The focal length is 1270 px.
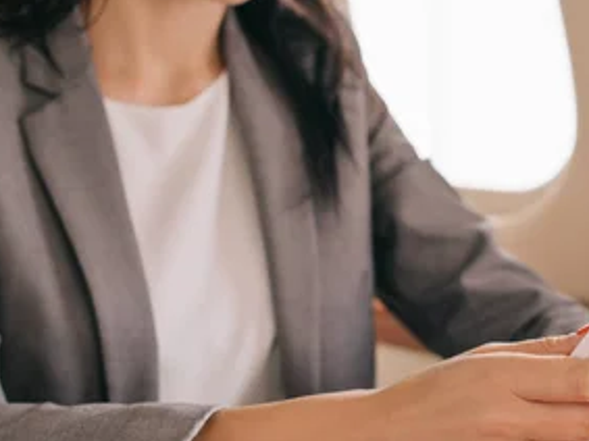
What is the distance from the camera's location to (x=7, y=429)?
0.96 metres

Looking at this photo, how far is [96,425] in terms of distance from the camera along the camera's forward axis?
0.94 metres

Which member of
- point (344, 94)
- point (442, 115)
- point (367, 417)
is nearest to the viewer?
point (367, 417)

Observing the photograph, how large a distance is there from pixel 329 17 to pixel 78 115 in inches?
14.4

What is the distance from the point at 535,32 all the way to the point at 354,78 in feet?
1.69

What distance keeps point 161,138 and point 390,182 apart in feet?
0.91

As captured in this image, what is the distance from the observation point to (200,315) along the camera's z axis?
52.5 inches

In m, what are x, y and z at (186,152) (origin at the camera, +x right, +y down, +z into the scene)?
(-0.11, -0.07, 1.37)

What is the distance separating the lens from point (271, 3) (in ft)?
4.83

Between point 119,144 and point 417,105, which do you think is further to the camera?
point 417,105

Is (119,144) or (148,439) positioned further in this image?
(119,144)

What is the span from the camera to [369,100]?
1.50m

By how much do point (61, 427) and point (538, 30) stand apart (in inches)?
46.1

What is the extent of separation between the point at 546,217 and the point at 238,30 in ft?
1.80

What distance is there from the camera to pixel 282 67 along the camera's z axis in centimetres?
145

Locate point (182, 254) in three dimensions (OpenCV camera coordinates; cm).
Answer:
(-12, 4, 133)

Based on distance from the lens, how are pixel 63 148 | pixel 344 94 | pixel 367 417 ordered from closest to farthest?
1. pixel 367 417
2. pixel 63 148
3. pixel 344 94

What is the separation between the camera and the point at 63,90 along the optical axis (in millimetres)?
1274

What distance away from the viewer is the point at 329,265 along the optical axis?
136 cm

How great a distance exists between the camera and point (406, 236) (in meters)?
1.45

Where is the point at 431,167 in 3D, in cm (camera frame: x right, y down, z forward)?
(16, -6, 149)

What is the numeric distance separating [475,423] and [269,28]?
75 centimetres
